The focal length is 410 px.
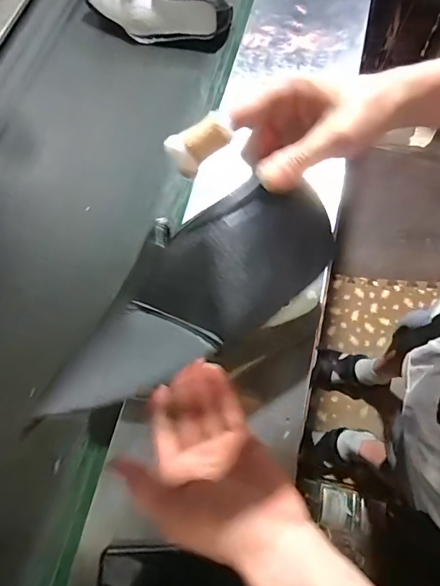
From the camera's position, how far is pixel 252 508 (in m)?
0.307

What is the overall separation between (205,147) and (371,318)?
4.215 feet

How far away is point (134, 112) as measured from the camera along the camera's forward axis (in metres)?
1.011

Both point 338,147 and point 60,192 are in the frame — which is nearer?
point 338,147

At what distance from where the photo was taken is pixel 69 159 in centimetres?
100.6

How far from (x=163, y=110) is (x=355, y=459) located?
1.098 m

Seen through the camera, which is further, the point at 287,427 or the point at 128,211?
the point at 128,211

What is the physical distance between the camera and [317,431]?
1350 millimetres

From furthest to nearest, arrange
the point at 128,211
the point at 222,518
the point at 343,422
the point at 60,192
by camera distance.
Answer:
1. the point at 343,422
2. the point at 128,211
3. the point at 60,192
4. the point at 222,518

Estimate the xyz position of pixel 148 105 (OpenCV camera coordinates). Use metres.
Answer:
(-0.180, -0.479, 0.993)

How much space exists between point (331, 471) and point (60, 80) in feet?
4.459

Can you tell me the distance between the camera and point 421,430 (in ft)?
1.659

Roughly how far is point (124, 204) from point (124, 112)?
0.238 metres

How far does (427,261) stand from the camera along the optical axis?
1.467m

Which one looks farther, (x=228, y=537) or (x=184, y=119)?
(x=184, y=119)

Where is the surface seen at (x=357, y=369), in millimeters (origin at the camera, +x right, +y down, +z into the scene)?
(428, 227, 1295)

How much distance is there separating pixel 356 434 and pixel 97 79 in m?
1.241

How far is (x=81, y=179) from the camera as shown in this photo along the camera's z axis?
100.9cm

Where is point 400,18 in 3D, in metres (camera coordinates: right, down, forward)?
(0.665, -1.014, 1.363)

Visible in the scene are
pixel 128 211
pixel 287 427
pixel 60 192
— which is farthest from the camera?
pixel 128 211

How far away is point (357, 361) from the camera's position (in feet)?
4.376

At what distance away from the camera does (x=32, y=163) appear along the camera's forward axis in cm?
93.4

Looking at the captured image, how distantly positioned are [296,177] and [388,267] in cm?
132.7
